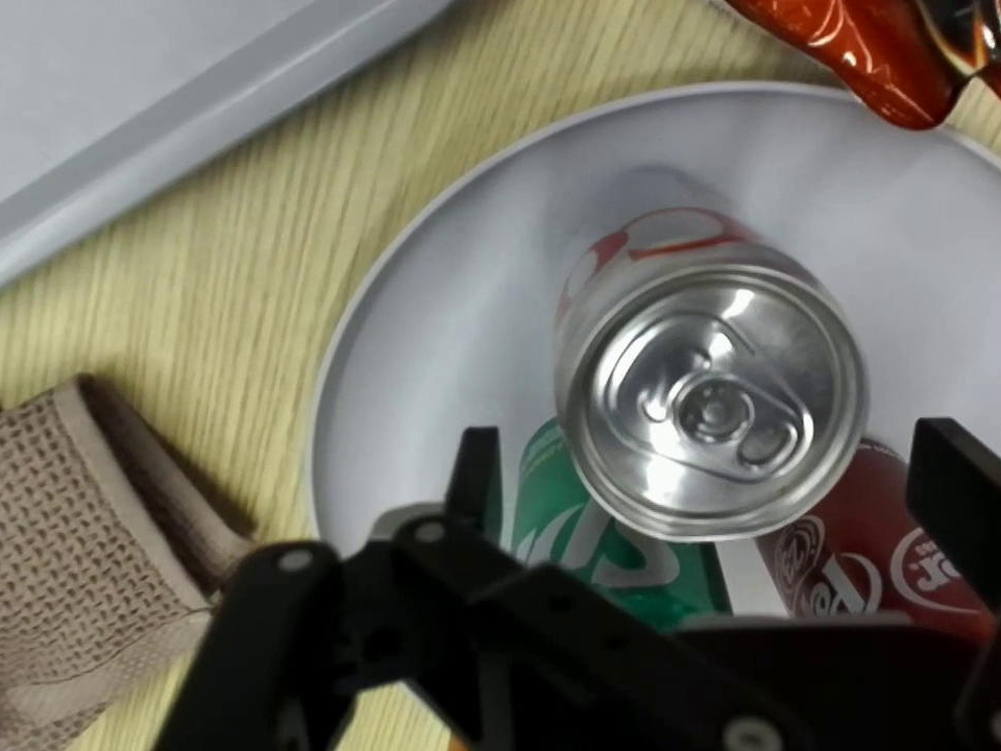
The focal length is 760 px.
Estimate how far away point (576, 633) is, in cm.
8.4
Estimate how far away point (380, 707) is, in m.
0.308
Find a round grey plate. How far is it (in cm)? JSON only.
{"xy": [933, 241], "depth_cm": 22.6}
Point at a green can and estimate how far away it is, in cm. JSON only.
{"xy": [660, 577], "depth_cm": 16.6}
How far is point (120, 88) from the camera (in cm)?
20.9
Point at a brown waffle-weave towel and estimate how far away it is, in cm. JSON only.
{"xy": [67, 551], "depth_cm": 23.2}
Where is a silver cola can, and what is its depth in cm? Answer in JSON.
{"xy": [710, 371], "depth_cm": 13.3}
